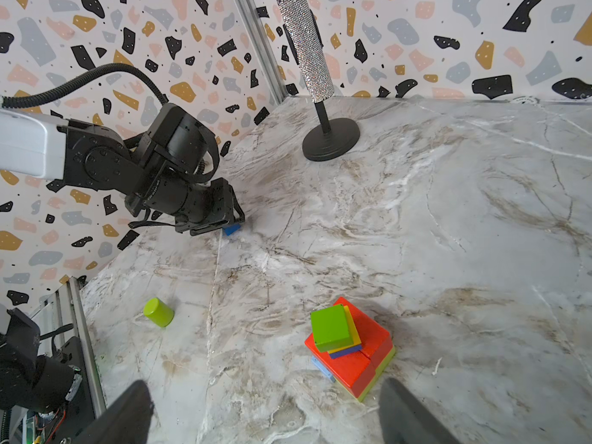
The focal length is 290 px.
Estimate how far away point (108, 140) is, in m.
0.316
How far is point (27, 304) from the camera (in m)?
0.666
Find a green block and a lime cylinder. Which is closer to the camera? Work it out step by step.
Green block: pixel (330, 325), depth ≈ 24.3 cm
Lime cylinder: pixel (158, 313), depth ≈ 44.0 cm
Compare the depths: 24.3 < 44.0
Answer: green block
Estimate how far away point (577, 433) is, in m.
0.208
